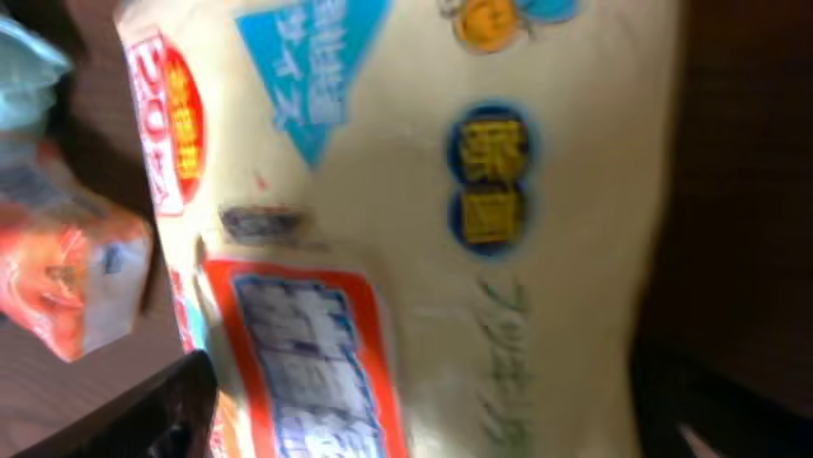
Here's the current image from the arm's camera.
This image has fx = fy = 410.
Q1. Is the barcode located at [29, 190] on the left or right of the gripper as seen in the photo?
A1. left

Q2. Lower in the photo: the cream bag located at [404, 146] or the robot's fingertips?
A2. the robot's fingertips

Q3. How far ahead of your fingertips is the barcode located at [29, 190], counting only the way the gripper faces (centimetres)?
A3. 5.9 centimetres

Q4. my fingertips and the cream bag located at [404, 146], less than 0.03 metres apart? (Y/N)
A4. N

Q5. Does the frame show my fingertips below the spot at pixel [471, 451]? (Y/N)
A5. N

